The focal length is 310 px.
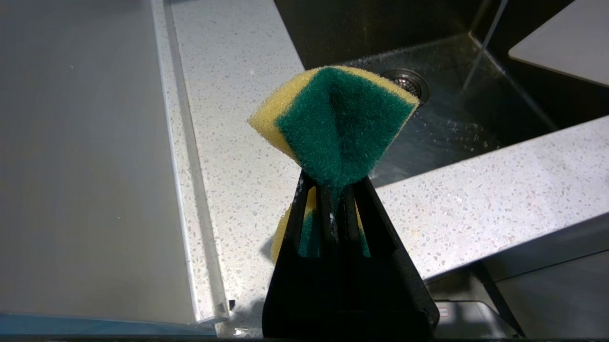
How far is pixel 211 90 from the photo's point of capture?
1.286 feet

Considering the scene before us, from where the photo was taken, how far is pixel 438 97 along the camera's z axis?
652 mm

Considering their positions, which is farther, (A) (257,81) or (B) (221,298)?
(A) (257,81)

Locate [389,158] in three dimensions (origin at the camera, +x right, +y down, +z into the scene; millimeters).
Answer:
(158, -30, 581)

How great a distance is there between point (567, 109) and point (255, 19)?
584 millimetres

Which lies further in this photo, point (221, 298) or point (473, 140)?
point (473, 140)

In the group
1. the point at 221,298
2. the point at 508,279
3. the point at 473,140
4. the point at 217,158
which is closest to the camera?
the point at 221,298

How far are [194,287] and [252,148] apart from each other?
0.164 meters

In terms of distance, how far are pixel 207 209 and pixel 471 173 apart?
0.909ft

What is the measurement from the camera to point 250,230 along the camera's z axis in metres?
0.304

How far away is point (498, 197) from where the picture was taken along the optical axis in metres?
0.312

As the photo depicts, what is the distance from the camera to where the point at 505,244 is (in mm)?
289

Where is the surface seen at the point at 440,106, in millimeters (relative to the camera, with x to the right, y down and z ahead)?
(283, -144, 642)

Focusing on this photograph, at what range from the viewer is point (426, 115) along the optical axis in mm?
631

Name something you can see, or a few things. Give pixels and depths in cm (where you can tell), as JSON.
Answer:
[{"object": "worktop", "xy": [228, 95], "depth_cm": 38.7}, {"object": "yellow-and-green sponge", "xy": [340, 125]}]

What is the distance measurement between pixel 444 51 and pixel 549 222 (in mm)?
544

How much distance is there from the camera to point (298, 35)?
62.7cm

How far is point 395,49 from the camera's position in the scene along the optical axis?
0.719 m
